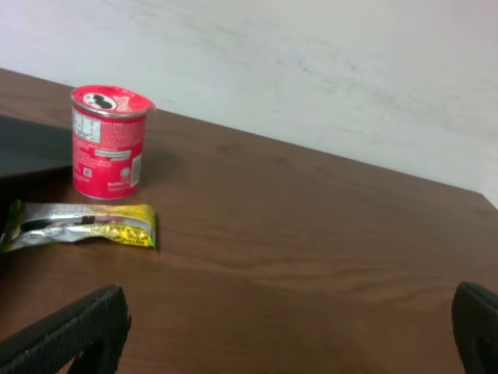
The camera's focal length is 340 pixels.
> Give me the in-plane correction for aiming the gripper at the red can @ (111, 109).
0.167 m to the left; 0.004 m up.
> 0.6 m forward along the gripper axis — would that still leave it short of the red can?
Nope.
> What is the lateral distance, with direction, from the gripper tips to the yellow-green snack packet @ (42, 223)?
0.205 m to the left.
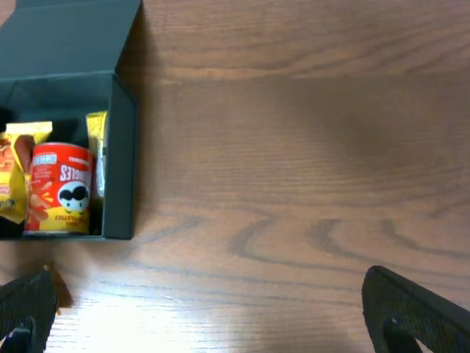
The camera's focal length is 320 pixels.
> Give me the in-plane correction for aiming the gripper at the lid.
0.177 m to the left; 0.062 m up.
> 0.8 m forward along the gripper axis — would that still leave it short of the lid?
Nope.
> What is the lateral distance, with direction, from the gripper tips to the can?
0.158 m to the left.
